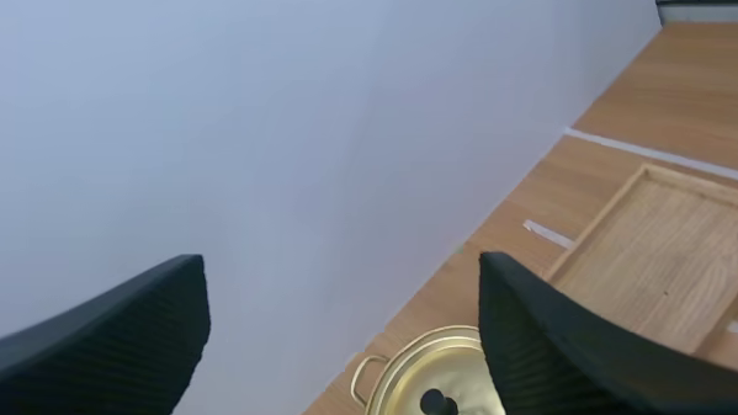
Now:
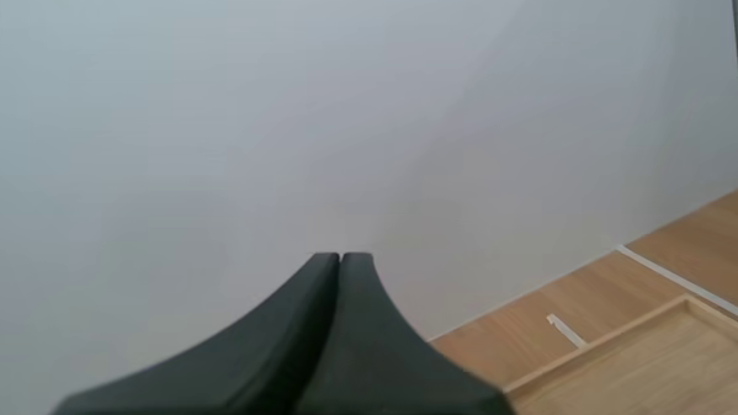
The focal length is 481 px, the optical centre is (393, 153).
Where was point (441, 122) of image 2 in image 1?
[365, 76]
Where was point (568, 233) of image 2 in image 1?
[518, 136]
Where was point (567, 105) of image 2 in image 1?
[485, 11]
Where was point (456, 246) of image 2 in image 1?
[419, 192]
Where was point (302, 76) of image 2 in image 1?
[196, 84]
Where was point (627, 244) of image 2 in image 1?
[573, 125]
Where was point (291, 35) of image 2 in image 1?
[163, 41]
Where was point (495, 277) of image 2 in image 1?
[464, 204]
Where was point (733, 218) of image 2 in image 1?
[659, 68]
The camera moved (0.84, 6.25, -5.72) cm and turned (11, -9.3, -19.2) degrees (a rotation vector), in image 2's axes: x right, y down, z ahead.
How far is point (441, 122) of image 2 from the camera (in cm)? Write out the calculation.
Match in image 1: (365, 76)
Lens distortion: small
Without the rotation = (365, 76) rotated by (-11, 9.3, 19.2) degrees = (453, 175)
Disparity in y = 175 - 122 = 53 px
Pixels from centre = 175 - 153 = 22 px
Depth = (focal length · move down - pixels from centre · move ahead) / disparity = (481 · 6.25 - 22 · (-5.72)) / 53 = (3006.25 - (-125.84)) / 53 = 3132.09 / 53 = 59.1 cm
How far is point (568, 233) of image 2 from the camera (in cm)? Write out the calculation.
Match in image 1: (518, 136)
Lens distortion: small
Without the rotation = (518, 136) rotated by (-11, 9.3, 19.2) degrees = (591, 289)
Disparity in y = 289 - 233 = 56 px
Pixels from centre = 289 - 153 = 136 px
Depth = (focal length · move down - pixels from centre · move ahead) / disparity = (481 · 6.25 - 136 · (-5.72)) / 56 = (3006.25 - (-777.92)) / 56 = 3784.17 / 56 = 67.6 cm
